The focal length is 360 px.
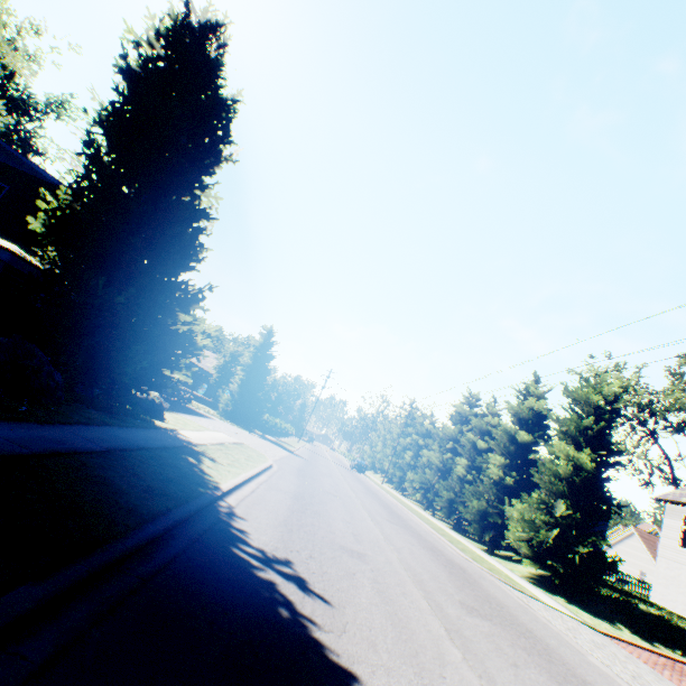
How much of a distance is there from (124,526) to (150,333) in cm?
765

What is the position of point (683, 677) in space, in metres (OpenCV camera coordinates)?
(9.68, 9.54, 10.40)

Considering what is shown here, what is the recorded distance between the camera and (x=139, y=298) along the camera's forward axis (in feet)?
37.3

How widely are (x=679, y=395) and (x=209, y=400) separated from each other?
45054mm

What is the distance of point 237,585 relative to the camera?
4092 millimetres

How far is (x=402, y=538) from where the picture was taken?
40.6 feet

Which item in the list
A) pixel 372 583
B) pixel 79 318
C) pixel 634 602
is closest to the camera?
pixel 372 583

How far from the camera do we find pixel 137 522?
13.8 feet

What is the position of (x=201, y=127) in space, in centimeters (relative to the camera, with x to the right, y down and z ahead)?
(-506, -767, 1268)

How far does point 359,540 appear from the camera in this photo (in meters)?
9.07

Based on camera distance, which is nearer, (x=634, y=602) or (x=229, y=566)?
(x=229, y=566)

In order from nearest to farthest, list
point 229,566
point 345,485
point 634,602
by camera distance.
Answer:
point 229,566
point 634,602
point 345,485

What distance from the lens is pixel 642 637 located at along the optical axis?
43.5ft

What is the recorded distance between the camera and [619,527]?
6489 centimetres

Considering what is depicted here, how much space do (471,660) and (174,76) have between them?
684 inches

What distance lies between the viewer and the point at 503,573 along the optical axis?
14.8 meters

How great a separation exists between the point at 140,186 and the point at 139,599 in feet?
35.3

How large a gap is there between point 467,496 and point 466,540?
98.8 inches

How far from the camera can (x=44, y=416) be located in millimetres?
7120

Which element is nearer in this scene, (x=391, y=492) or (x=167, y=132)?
(x=167, y=132)

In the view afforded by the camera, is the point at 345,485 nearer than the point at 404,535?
No

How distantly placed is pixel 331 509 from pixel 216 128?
13.3 metres

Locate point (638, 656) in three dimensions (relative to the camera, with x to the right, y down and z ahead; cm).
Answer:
(884, 939, 1091)
